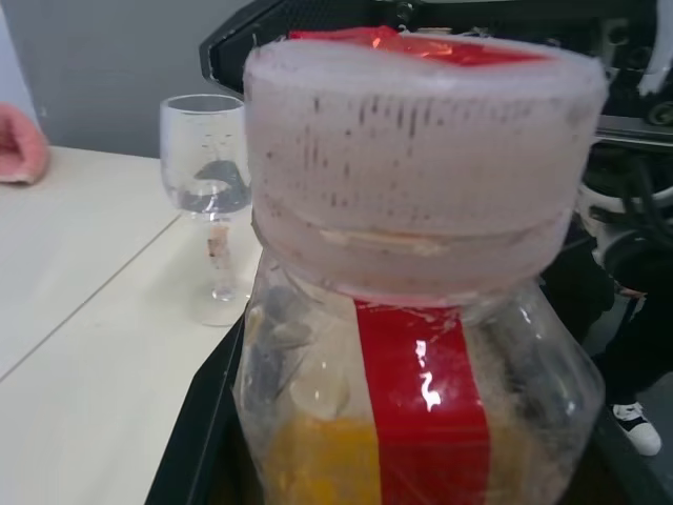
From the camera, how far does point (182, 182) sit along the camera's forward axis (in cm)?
28.8

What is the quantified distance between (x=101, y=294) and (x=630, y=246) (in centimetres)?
41.5

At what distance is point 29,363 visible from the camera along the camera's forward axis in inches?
11.89

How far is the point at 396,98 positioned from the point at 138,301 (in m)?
0.36

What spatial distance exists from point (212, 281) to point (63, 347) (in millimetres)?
129

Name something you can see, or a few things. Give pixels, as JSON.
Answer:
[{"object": "wine glass", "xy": [205, 158]}, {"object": "bottle", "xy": [420, 317]}]

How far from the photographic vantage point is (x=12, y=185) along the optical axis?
544mm

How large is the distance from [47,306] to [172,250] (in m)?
0.12

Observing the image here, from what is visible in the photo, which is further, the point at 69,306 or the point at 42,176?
the point at 42,176

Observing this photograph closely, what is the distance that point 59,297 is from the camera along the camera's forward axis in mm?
365

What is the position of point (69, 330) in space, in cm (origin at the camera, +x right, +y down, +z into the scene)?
(-21.5, 6.2, 33.1)

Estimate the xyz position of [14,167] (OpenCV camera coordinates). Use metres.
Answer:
(-0.438, -0.119, 0.557)

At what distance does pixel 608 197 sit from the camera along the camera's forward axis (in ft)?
0.76

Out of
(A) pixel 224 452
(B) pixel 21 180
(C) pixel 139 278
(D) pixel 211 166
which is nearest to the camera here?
(A) pixel 224 452

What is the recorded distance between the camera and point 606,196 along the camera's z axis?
23.3cm

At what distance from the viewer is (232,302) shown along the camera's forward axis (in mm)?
366

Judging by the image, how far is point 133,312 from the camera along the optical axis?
35.3 cm

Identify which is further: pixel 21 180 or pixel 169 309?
pixel 21 180
